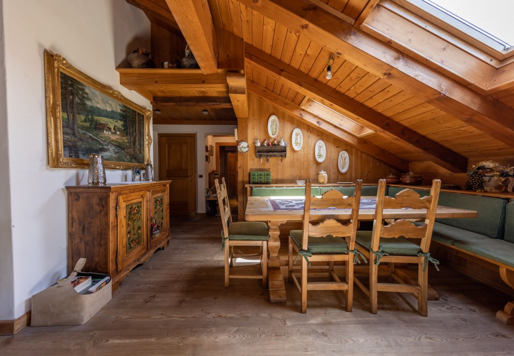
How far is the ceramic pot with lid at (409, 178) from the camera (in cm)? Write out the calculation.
Opposite edges: (400, 178), (422, 178)
Real size ≈ 35.9 cm
Apparent size = 422 − 400 = 22 px
Focal length ≈ 210 px
Depth = focal length × real size / apparent size = 210 × 35.9 / 22 = 342.7 cm
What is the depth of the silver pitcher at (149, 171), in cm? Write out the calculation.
Opposite edges: (148, 161), (149, 181)
Real size ≈ 26.2 cm
Apparent size = √((149 − 148)² + (181 − 161)²) = 20 px
Depth = focal length × real size / apparent size = 210 × 26.2 / 20 = 275.1 cm
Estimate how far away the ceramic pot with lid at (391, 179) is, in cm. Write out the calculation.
Opposite edges: (382, 178), (399, 178)
Real size ≈ 29.6 cm
Apparent size = 399 − 382 = 17 px
Depth = focal length × real size / apparent size = 210 × 29.6 / 17 = 365.6 cm
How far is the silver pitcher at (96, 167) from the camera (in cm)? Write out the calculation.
Opposite edges: (97, 154), (96, 185)
Real size ≈ 27.4 cm
Apparent size = √((97 − 96)² + (185 − 154)²) = 31 px
Depth = focal length × real size / apparent size = 210 × 27.4 / 31 = 185.6 cm
